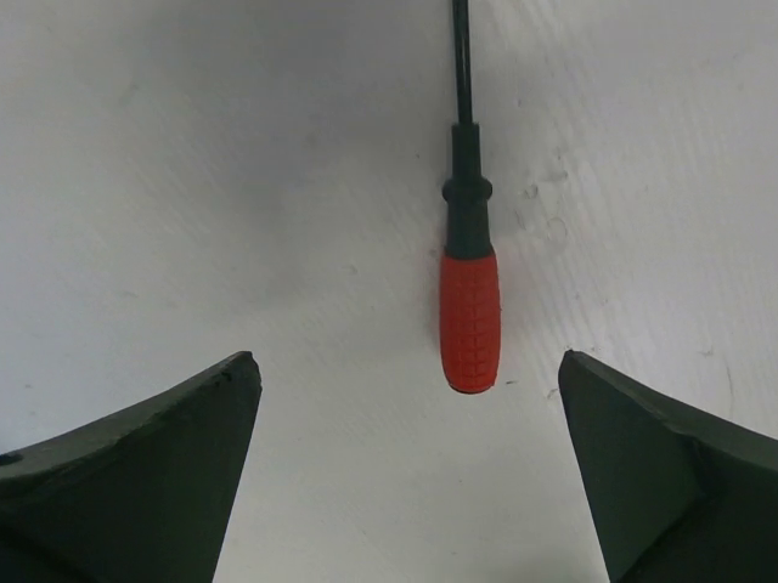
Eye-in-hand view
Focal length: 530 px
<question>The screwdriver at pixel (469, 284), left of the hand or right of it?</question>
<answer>right</answer>
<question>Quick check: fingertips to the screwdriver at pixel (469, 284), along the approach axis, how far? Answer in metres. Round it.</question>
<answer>0.04</answer>
